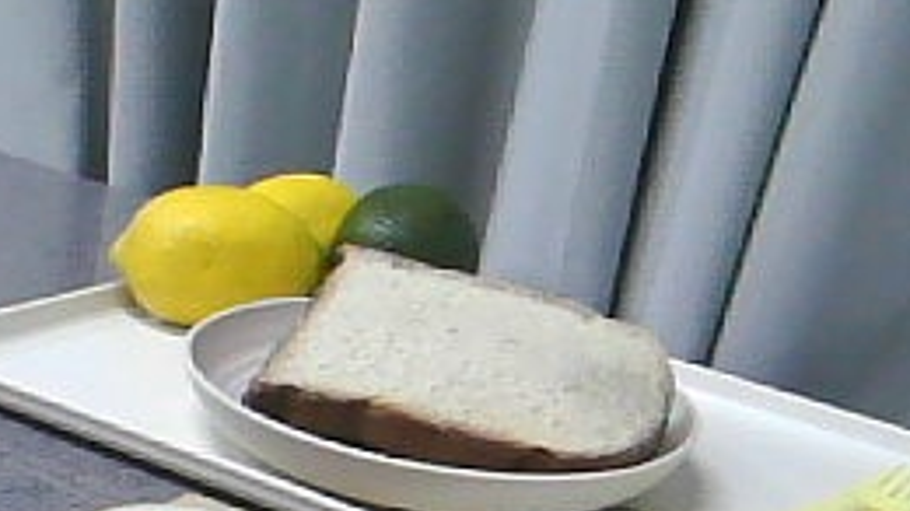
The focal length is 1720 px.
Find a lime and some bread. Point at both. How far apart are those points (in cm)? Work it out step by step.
Lime: pixel (418, 222), depth ~ 76.3 cm
Bread: pixel (425, 362), depth ~ 60.7 cm
Offset across the image ~ 6.8 cm
Depth offset = 76.3 - 60.7 = 15.6 cm
Distance = sqrt(offset across the image**2 + depth offset**2) = sqrt(6.8**2 + 15.6**2) = 17.0 cm
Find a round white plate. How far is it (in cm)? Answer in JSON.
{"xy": [229, 344], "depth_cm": 68.0}
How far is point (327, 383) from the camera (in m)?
0.590
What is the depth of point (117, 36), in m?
0.992
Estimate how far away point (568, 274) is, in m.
0.846
